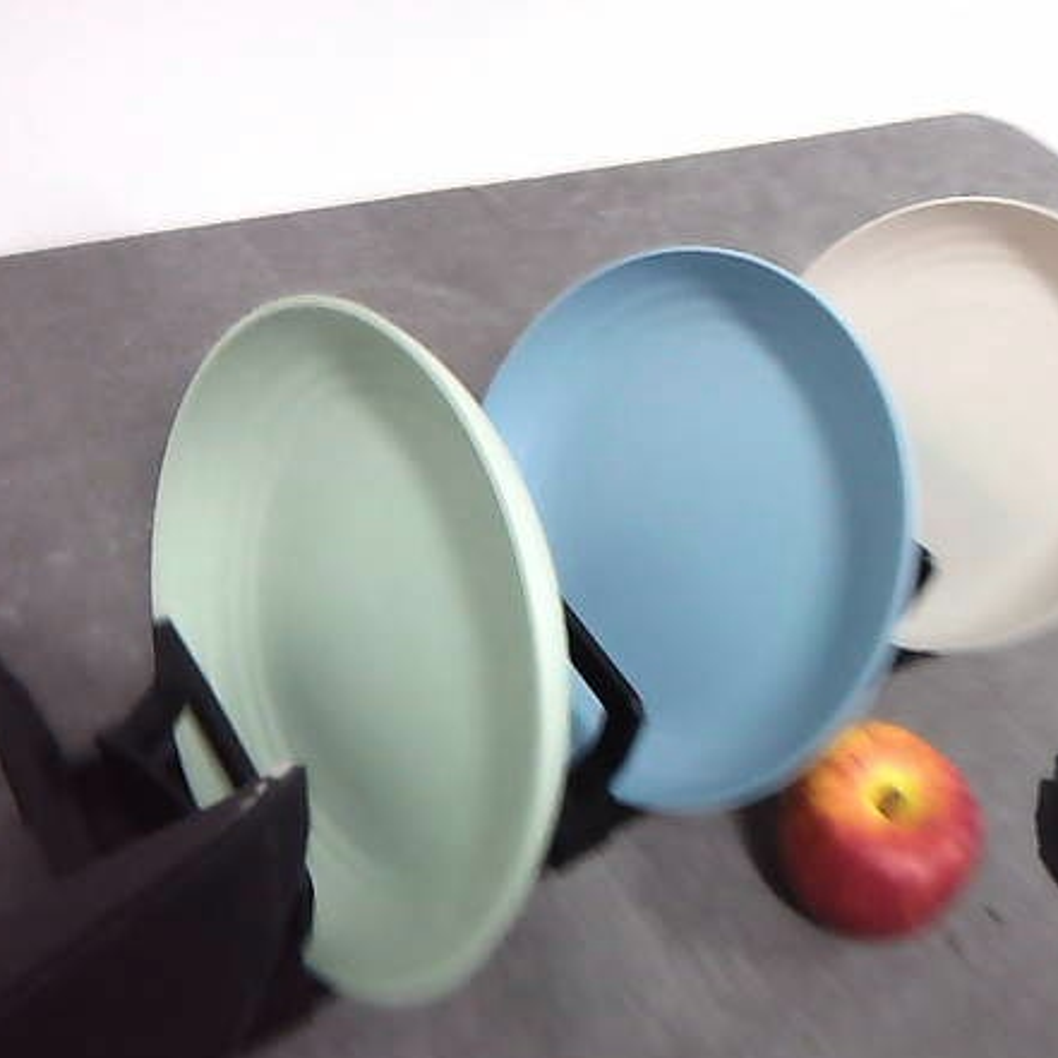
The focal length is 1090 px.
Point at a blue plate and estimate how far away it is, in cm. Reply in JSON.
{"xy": [696, 421], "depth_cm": 41.4}
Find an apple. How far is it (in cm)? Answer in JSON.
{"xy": [884, 816], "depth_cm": 37.8}
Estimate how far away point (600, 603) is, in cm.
43.6
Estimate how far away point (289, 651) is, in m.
0.365
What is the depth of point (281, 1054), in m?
0.344
